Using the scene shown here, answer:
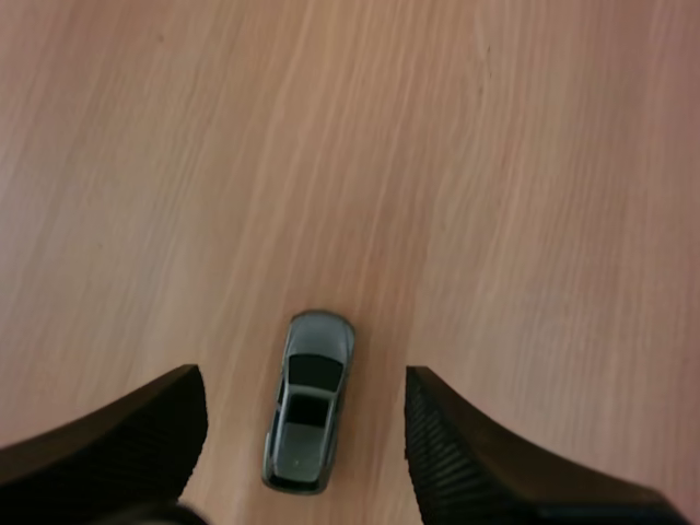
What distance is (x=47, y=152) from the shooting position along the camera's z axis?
0.185m

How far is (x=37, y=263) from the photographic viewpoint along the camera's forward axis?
17.8 cm

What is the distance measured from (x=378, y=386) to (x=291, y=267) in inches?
2.42

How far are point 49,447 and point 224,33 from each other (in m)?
0.186

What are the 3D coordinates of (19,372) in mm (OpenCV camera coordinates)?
(-136, 43, 172)

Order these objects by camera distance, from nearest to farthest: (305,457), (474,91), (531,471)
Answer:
(531,471) → (305,457) → (474,91)

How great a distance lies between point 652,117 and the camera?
193 millimetres

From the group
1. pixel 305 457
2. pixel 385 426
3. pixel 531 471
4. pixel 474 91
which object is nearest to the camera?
pixel 531 471

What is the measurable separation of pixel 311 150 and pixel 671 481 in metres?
0.204

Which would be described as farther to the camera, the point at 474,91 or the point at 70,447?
the point at 474,91

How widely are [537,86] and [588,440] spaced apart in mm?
156

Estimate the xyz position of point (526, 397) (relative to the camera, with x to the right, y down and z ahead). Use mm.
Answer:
(72, 54, 175)

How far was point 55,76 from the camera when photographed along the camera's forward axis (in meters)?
0.190

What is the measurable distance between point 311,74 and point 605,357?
0.178 metres

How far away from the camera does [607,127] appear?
19.2 cm

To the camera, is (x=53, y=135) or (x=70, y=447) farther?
(x=53, y=135)

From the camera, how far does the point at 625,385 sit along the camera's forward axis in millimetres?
176

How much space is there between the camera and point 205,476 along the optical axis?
16.8cm

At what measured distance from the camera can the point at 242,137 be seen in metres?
0.188

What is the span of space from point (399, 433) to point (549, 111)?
158mm

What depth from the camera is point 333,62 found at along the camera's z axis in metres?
0.193

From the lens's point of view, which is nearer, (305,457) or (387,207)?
(305,457)

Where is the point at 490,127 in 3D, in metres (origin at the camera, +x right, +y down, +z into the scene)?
(0.062, -0.063, 0.191)
